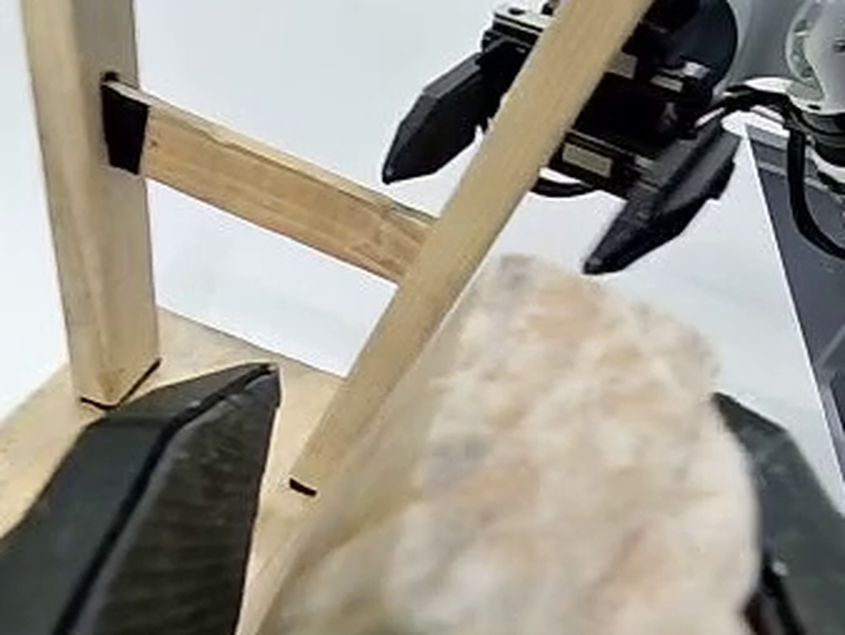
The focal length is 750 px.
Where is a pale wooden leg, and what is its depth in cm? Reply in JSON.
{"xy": [96, 198], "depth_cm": 22.6}
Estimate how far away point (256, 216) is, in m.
0.218
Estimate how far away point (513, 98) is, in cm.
17.9
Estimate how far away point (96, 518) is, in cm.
6.1
